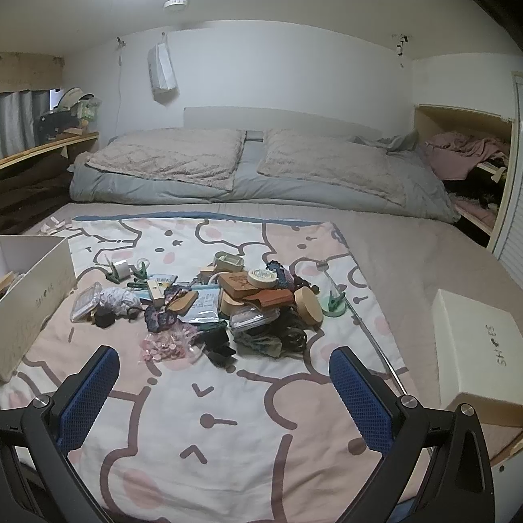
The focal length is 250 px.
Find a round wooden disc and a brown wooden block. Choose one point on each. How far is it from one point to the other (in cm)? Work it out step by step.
Round wooden disc: at (309, 308), depth ~ 38.5 cm
Brown wooden block: at (235, 284), depth ~ 42.5 cm
Gap in the image plane ~ 12.3 cm
Depth gap = 42.5 - 38.5 = 4.0 cm
Straight-line distance = sqrt(gap in the image plane**2 + depth gap**2) = sqrt(12.3**2 + 4.0**2) = 12.9 cm
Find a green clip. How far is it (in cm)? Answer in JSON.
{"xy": [334, 302], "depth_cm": 41.3}
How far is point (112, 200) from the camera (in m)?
0.974
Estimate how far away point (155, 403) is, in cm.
27.6
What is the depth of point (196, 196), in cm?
96.2
